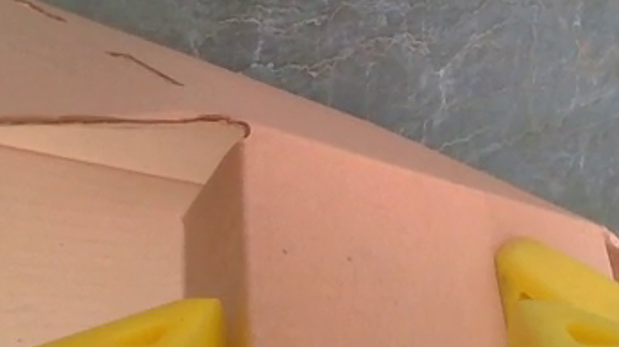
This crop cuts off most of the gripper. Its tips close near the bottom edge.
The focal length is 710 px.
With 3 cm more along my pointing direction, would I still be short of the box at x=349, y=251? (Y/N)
N.
